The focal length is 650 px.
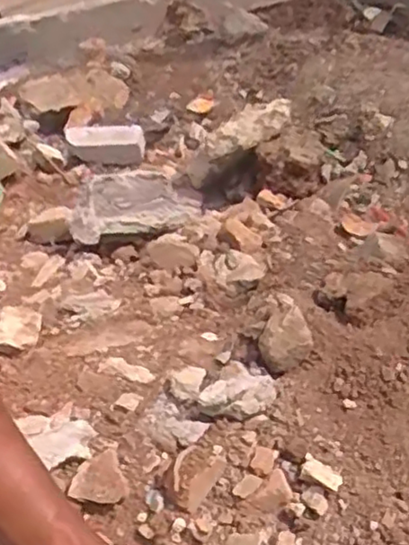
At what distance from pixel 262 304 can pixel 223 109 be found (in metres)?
0.89

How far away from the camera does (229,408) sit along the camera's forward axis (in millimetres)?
894

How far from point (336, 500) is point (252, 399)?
189 millimetres

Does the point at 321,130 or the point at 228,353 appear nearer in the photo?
the point at 228,353

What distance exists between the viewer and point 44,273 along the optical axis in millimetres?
1335

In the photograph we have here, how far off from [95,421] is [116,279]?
0.37 metres

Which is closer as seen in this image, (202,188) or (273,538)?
(273,538)

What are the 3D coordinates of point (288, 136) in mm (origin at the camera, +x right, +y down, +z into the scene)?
(198, -302, 1549)

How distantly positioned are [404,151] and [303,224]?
0.34 metres

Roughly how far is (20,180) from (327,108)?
776 mm

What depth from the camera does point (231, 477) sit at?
873 mm

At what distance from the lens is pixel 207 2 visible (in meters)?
2.07

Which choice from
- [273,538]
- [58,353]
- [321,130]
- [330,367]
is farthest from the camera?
[321,130]

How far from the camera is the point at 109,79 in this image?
1.92 metres

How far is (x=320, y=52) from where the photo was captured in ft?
5.75

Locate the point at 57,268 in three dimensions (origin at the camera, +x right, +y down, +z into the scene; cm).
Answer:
(-28.6, 0.1, 133.3)

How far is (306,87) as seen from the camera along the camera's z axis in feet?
5.64

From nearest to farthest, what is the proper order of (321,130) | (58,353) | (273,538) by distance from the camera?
(273,538) < (58,353) < (321,130)

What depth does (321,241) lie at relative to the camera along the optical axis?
49.15 inches

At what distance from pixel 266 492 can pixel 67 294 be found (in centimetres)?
54.2

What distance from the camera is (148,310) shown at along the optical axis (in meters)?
1.15

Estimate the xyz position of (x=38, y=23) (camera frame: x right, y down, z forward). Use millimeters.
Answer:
(-453, -672, 2003)

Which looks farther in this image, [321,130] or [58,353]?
[321,130]
